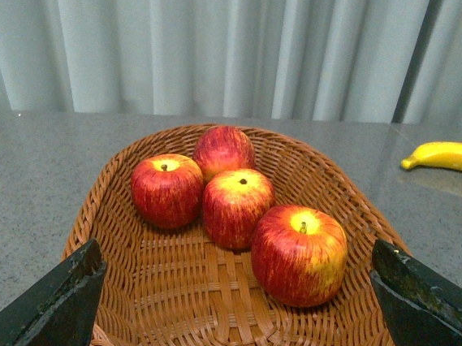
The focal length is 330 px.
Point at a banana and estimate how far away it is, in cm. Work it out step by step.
Pixel: (433, 154)
Endpoints: (431, 166), (432, 142)
Span in the image = √((432 - 431)² + (166 - 142)²) = 24 px
True span ≈ 3.5 cm
Distance = focal length · true span / span in the image = 330 · 3.5 / 24 = 48.1 cm
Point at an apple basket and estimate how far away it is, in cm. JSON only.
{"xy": [183, 301], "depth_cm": 24.9}
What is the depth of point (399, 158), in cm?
50.1
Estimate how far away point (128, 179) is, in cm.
33.6
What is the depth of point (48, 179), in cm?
42.3
